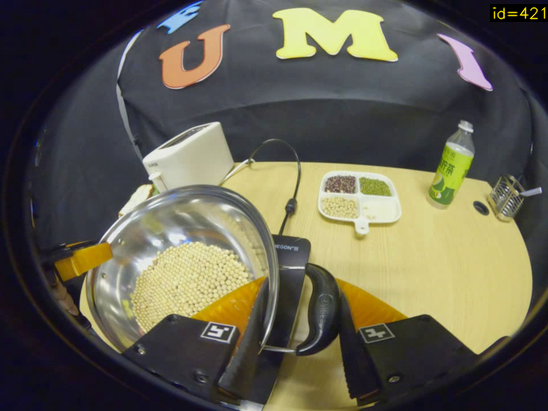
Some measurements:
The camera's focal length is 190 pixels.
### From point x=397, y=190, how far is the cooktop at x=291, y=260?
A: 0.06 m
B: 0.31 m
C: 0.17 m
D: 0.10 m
B

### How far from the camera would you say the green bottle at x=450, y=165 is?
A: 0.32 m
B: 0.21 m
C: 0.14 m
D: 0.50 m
B

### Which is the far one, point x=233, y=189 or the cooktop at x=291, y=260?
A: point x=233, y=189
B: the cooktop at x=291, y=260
A

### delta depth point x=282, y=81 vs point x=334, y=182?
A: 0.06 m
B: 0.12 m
A

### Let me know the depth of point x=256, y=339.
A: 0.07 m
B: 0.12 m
A

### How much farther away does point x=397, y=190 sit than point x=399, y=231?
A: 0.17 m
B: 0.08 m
B

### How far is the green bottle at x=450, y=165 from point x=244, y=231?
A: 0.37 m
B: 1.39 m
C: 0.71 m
A

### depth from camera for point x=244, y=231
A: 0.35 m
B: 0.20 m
B

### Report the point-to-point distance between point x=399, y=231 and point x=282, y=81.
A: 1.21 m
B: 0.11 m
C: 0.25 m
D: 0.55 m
D

